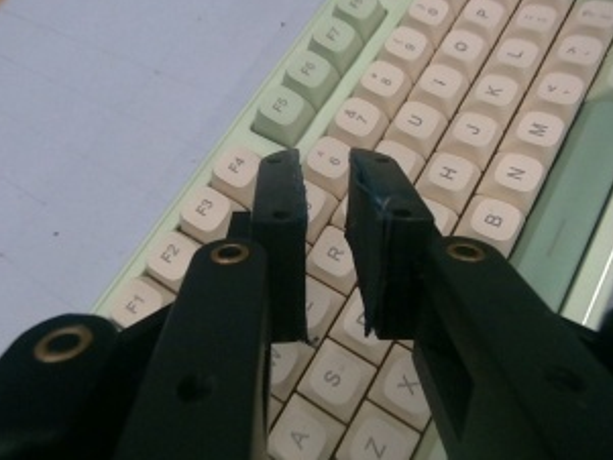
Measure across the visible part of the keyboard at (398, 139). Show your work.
Actual span ≈ 13.7 cm
Edges: (285, 56), (607, 294)
Span in pixels = √((607 - 285)² + (294 - 56)²) = 400 px
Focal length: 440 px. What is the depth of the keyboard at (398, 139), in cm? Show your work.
Depth = focal length · actual span / span in pixels = 440 · 13.7 / 400 = 15.1 cm
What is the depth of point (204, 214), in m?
0.149
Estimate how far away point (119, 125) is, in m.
0.228
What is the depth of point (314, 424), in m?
0.123
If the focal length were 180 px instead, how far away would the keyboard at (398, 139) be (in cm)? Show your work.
Depth = focal length · actual span / span in pixels = 180 · 13.7 / 400 = 6.2 cm
